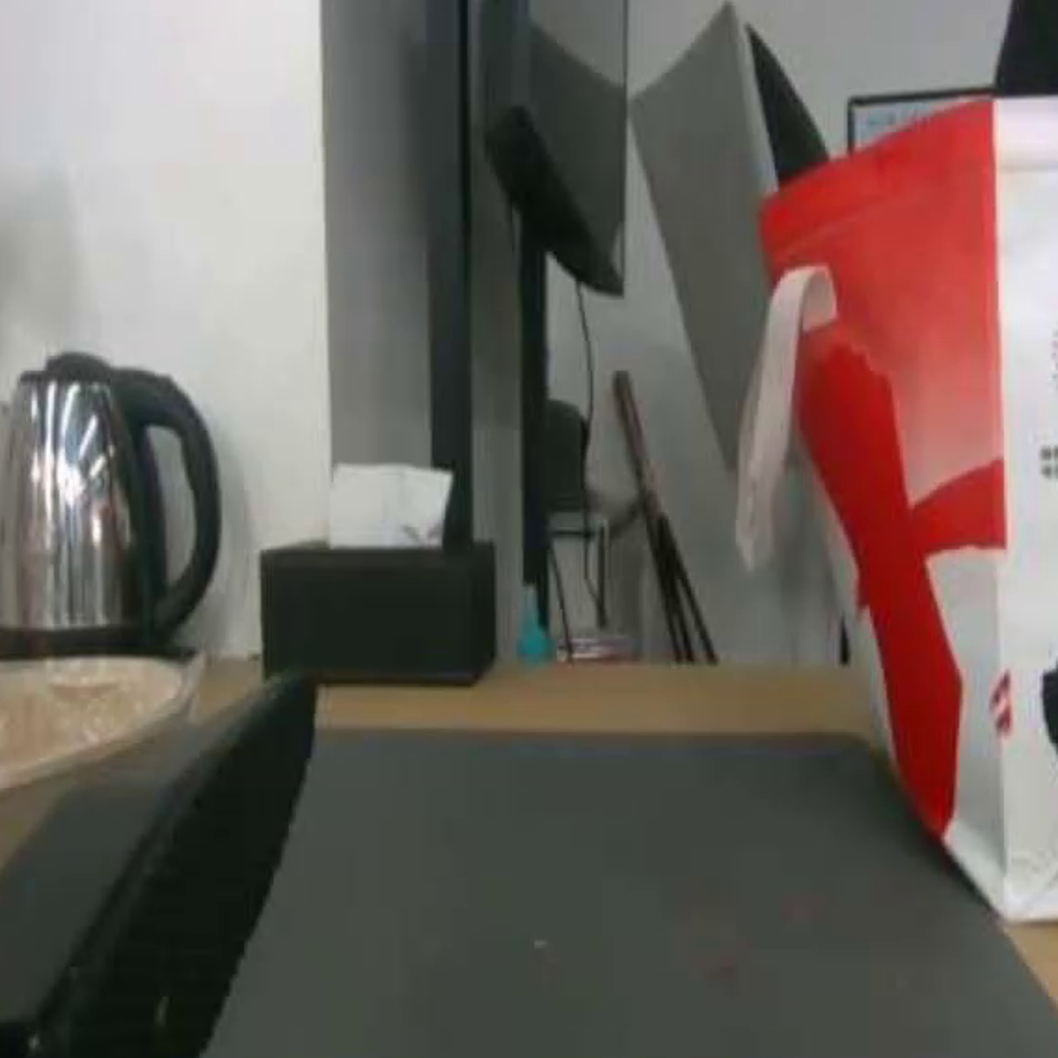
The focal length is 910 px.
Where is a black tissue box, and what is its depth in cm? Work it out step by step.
Position in the image: (351, 615)
Opposite edges: (261, 614), (496, 614)
Size in pixels = 496 − 261 = 235 px
True size ≈ 21.6 cm
Depth = focal length × true size ÷ size in pixels = 910 × 21.6 ÷ 235 = 83.6 cm
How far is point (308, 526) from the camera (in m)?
0.95
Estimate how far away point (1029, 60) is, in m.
1.16
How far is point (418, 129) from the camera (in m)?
1.13
